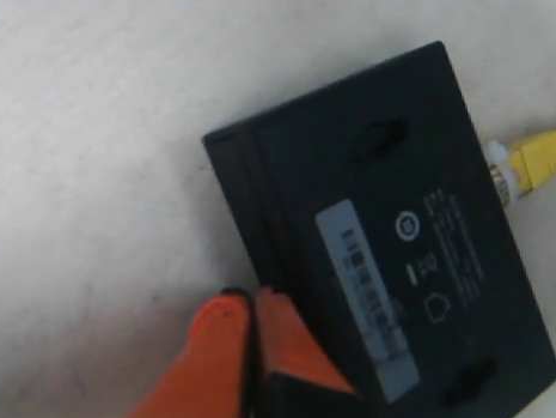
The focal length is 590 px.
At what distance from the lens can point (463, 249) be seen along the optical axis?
12.7cm

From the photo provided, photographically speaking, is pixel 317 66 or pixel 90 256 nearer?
pixel 90 256

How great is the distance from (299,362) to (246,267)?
43mm

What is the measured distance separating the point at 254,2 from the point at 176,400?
90 mm

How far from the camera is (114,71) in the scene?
0.116 metres

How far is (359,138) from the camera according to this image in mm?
115

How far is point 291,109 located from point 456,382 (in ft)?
0.213

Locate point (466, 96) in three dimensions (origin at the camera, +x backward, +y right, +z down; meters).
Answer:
(-0.163, 0.052, -0.031)

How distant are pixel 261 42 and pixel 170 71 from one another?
0.076 ft

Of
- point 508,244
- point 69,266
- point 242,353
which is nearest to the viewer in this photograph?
point 242,353

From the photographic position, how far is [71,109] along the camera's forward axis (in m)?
0.112

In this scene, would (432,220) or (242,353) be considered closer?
(242,353)

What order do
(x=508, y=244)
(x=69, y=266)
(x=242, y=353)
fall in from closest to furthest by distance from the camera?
(x=242, y=353) < (x=69, y=266) < (x=508, y=244)

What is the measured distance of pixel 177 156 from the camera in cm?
12.2

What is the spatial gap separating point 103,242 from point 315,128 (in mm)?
47

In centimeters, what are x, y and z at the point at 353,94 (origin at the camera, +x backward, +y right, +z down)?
(-11.5, 1.5, -2.2)

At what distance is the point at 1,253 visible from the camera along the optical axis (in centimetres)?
10.6

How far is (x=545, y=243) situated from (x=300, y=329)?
11.0 cm

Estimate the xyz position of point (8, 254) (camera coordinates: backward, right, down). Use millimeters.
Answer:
(-107, -49, 8)

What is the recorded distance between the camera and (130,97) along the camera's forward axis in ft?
0.386

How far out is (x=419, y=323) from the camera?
0.120 meters

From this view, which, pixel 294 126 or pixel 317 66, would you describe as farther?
pixel 317 66

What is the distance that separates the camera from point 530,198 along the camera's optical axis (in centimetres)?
17.6
